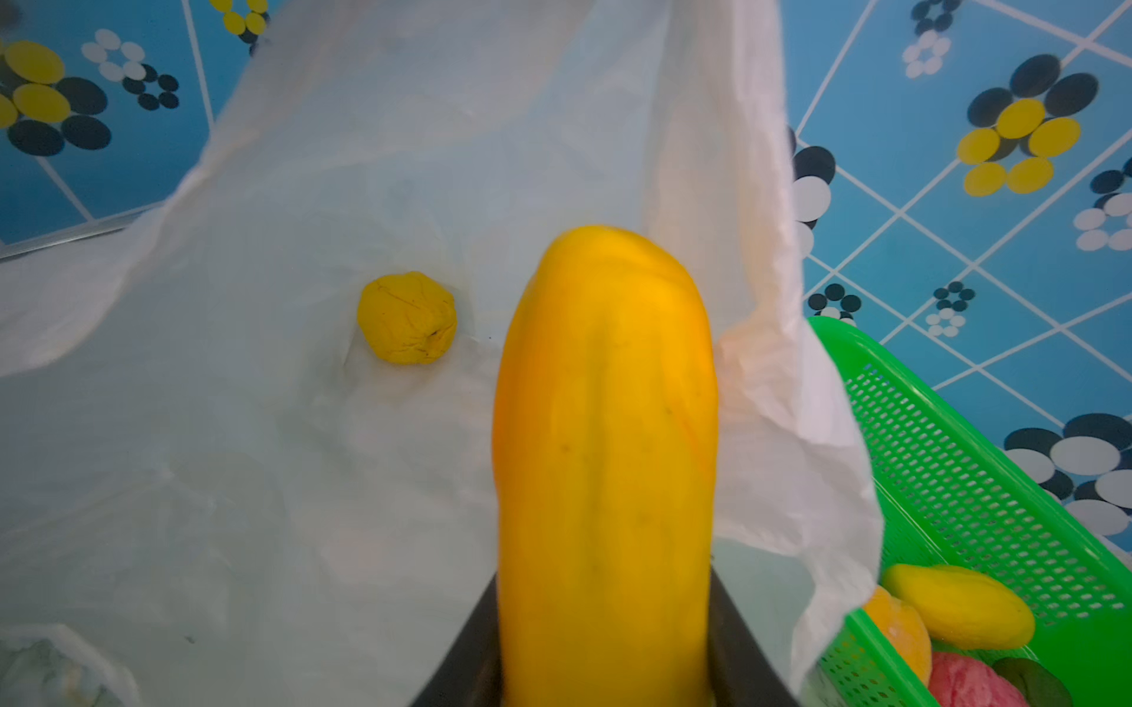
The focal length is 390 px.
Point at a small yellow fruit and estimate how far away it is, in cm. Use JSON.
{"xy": [407, 319], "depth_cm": 29.8}
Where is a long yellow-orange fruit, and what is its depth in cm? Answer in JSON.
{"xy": [603, 458], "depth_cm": 6.4}
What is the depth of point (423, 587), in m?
0.251
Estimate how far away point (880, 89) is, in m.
0.439
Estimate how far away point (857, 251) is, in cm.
52.1
